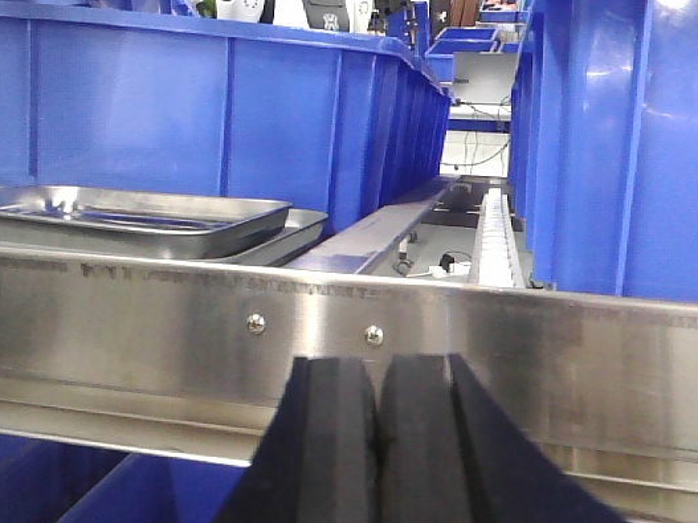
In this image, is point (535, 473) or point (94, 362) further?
point (94, 362)

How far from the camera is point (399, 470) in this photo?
3.39 inches

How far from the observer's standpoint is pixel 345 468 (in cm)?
8.4

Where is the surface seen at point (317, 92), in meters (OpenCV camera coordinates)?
(-0.027, -0.144, 0.545)

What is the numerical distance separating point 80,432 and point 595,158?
11.69 inches

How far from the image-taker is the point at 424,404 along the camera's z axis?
0.099m

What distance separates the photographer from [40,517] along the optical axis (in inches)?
33.57

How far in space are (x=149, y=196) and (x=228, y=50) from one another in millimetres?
144

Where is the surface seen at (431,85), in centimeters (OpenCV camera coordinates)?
(10.3, -22.0, 79.4)

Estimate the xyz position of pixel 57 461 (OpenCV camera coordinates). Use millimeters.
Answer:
(-375, 257, 869)

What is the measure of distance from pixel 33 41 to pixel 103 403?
397 millimetres

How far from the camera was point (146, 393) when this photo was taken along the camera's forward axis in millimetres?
337

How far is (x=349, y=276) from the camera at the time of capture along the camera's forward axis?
0.979 feet

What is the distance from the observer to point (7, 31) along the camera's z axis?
1.940 feet

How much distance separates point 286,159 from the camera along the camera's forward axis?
1.854 feet

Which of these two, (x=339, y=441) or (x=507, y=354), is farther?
(x=507, y=354)

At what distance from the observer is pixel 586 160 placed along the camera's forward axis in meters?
0.293

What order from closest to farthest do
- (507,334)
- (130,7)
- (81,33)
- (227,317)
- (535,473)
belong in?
1. (535,473)
2. (507,334)
3. (227,317)
4. (81,33)
5. (130,7)

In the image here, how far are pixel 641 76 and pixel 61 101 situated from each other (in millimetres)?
513

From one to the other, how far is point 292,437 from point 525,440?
0.032 metres

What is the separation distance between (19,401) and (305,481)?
32.5cm

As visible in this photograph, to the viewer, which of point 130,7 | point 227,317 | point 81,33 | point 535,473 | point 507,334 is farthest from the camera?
point 130,7

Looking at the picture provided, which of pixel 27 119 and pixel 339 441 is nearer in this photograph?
pixel 339 441
